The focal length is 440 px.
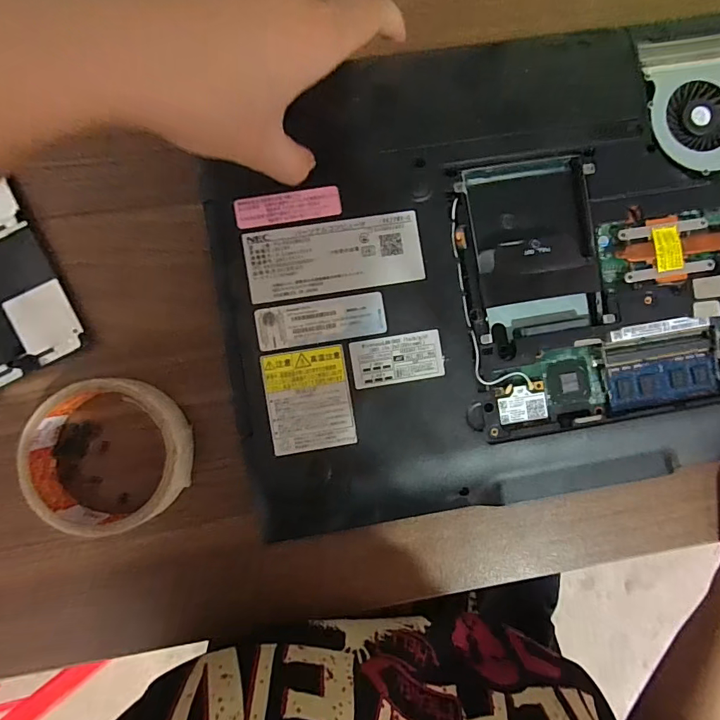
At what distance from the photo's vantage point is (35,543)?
11.35 inches

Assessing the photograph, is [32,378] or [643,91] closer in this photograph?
[643,91]

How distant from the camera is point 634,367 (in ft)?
0.800

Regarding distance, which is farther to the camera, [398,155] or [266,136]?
[398,155]

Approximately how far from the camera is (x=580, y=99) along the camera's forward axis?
0.245 meters

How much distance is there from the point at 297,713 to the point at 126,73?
0.251 m

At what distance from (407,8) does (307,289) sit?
19.2cm

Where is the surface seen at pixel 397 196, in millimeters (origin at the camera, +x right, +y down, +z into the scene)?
(23, -92, 248)

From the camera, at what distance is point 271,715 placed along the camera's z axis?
191 mm

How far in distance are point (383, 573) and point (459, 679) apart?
7.1cm

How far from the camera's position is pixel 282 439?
0.807 feet

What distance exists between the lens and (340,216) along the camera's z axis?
0.821 feet

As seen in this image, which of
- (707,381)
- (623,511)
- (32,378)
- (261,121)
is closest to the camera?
(261,121)

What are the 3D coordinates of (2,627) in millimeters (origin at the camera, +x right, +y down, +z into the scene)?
(-214, 164, 292)

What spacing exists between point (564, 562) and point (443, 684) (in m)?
0.104

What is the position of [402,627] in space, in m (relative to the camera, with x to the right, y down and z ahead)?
(0.026, 0.158, 0.252)

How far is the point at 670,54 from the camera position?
0.243m

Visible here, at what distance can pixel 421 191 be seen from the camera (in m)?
0.248

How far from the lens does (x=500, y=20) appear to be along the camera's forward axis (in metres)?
0.280

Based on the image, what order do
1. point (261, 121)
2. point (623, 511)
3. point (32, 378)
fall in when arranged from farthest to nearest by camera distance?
1. point (32, 378)
2. point (623, 511)
3. point (261, 121)

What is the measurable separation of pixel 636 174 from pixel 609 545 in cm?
23.3

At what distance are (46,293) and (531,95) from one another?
30.9 centimetres
